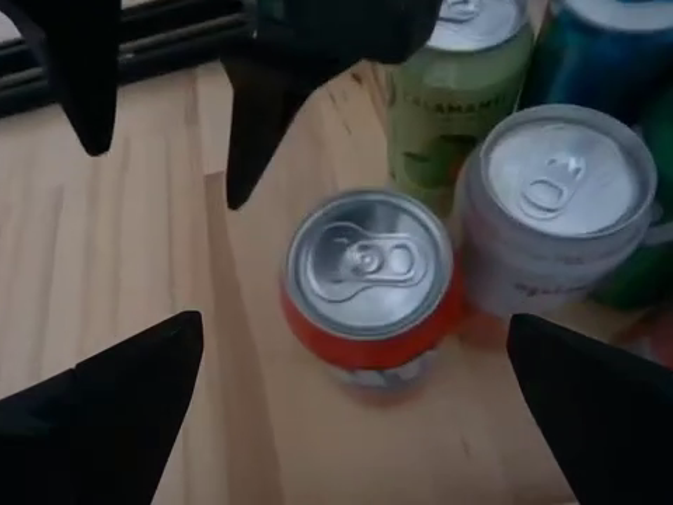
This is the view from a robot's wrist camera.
Suppose the image were accidentally flipped left-to-right. On which side of centre would the white can at pixel (x=558, y=177) then be, left or right?
Answer:
left
If the white can at pixel (x=558, y=177) is dragged toward the silver-topped can at pixel (x=370, y=303), which side of the white can at pixel (x=558, y=177) leads, left or right?
Answer:
left
Coming at the silver-topped can at pixel (x=370, y=303) from the same side as the blue can at pixel (x=612, y=41): is that the right or left in the camera image?
Answer:
right
